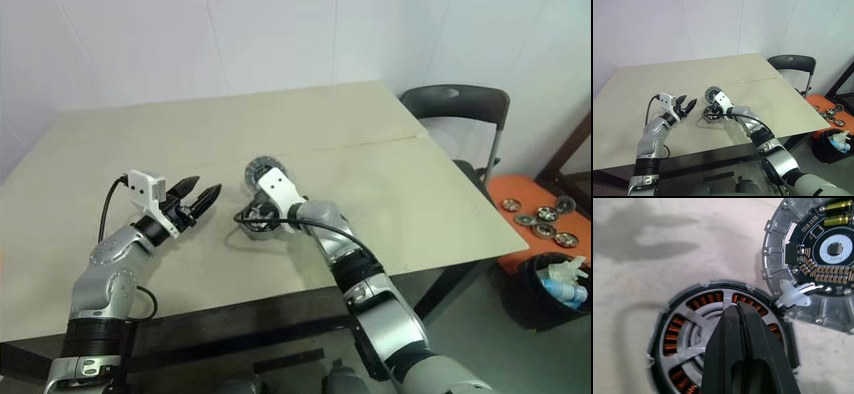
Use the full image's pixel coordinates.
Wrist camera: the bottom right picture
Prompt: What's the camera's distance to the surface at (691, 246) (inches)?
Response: 7.3 in.

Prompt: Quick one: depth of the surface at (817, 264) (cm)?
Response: 10.2 cm.

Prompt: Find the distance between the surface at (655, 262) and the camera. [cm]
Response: 16.8 cm.

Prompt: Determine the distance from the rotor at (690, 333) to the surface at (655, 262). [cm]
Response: 9.6 cm.

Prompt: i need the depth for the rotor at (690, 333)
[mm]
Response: 111 mm.

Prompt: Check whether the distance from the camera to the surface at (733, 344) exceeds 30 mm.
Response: Yes.

